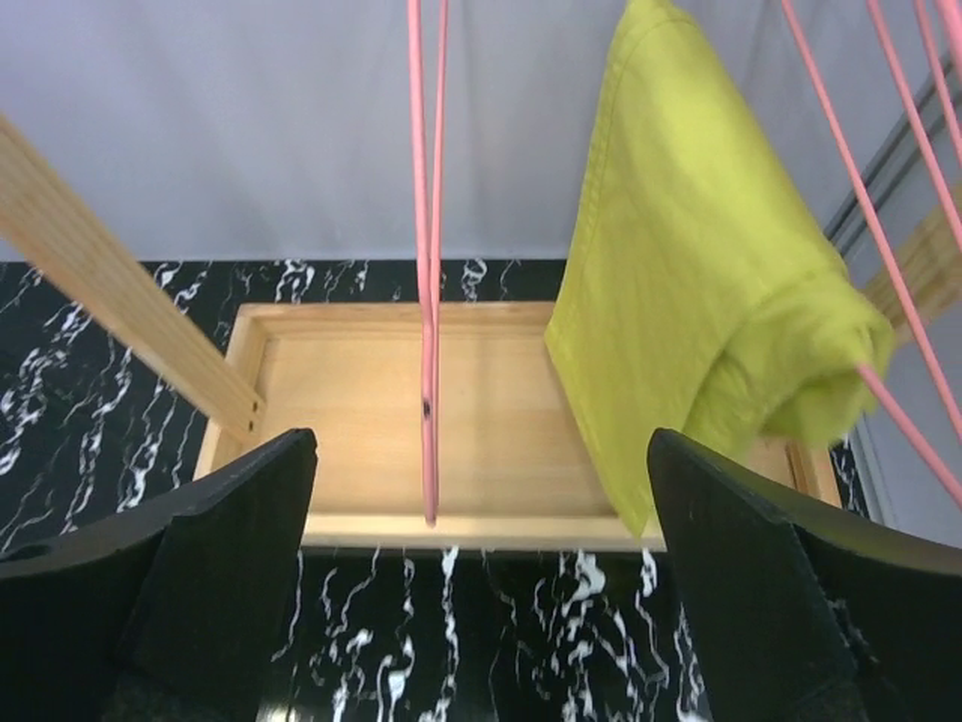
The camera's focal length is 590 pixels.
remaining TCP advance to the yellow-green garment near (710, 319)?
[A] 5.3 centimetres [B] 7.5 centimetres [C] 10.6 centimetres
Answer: C
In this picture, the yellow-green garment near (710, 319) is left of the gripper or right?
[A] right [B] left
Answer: A
